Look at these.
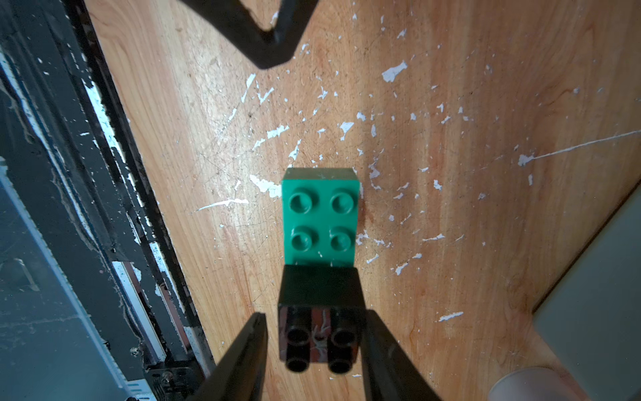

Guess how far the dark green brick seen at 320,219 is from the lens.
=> 0.097 meters
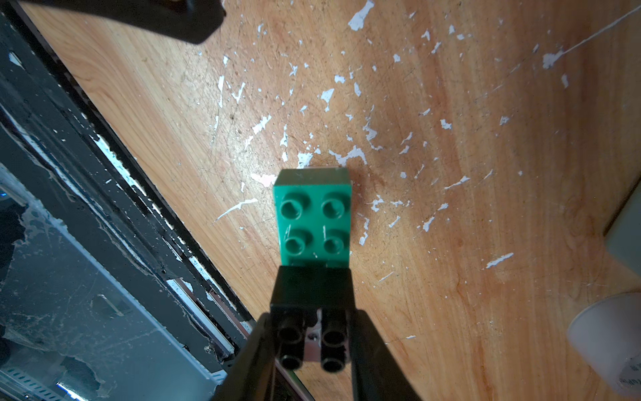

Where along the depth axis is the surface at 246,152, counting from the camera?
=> 0.206 meters
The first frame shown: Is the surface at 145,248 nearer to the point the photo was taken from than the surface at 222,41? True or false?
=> false
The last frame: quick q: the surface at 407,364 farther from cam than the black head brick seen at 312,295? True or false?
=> true
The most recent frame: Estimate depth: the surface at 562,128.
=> 0.182 meters
